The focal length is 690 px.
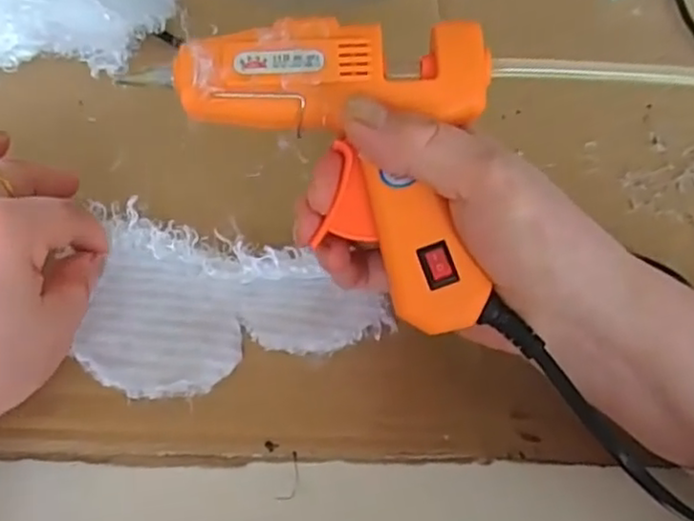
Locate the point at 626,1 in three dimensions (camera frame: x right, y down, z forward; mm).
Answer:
(188, -174, 464)

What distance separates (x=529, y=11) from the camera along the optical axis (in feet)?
1.494

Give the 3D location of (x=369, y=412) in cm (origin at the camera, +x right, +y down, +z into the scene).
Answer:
(0.9, 6.3, 28.4)

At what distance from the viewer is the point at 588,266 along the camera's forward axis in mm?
233

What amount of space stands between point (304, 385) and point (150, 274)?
0.087 metres

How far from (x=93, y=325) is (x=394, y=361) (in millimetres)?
129

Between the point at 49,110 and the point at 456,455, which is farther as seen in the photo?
the point at 49,110

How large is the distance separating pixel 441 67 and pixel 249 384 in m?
0.146

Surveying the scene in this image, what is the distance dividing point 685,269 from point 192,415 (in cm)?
24.2

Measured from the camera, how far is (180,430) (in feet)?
0.891

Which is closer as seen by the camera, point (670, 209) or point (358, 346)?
point (358, 346)

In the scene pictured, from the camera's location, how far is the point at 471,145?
0.225 metres

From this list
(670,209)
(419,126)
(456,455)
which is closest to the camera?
(419,126)

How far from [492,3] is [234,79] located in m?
0.275

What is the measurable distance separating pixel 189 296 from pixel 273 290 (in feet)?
0.123

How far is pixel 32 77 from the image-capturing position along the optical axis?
383 mm

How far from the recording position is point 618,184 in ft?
1.190

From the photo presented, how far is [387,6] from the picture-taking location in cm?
45.1

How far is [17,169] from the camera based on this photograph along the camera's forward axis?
0.904 ft

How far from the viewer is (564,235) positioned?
23.0cm

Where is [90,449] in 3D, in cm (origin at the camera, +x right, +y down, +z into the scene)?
(-10.1, 7.4, 26.9)

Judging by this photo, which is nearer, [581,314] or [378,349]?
[581,314]

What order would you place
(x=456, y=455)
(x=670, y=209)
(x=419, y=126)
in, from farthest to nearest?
(x=670, y=209), (x=456, y=455), (x=419, y=126)
